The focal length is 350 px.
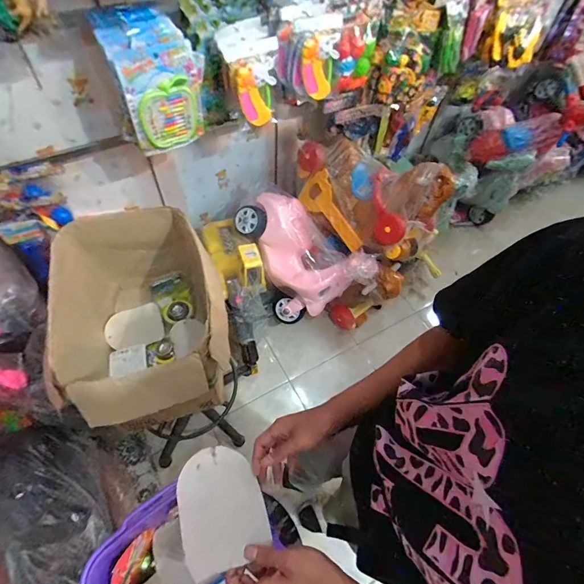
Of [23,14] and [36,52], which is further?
[36,52]

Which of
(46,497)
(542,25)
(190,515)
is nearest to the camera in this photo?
(190,515)

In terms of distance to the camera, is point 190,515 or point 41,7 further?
point 41,7

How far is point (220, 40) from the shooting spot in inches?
40.11

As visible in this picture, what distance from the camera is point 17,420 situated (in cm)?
97.1

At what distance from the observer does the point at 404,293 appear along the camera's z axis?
6.454ft

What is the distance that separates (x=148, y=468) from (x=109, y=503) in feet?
0.927

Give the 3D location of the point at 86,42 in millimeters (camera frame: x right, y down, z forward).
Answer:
(-608, -736, 1023)

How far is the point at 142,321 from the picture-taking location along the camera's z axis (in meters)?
1.059

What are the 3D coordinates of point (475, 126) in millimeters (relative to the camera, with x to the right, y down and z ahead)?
(1110, -1000, 2093)

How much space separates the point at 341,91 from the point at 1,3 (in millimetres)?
1120

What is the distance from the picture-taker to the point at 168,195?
1696mm

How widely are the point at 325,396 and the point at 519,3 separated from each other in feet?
5.843

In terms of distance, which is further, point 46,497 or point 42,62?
point 42,62

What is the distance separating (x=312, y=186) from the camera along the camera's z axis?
1.636 metres

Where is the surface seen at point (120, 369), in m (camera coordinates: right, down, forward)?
(-0.492, 0.223, 0.993)

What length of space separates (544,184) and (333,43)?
1778 mm

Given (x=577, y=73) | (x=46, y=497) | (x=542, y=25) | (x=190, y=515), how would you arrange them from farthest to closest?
(x=577, y=73) > (x=542, y=25) > (x=46, y=497) > (x=190, y=515)

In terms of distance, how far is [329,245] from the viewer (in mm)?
1586

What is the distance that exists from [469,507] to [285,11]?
139.5 centimetres

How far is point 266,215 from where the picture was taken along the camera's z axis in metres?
1.583

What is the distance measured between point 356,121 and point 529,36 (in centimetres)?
75.0

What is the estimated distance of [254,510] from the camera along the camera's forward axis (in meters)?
0.525
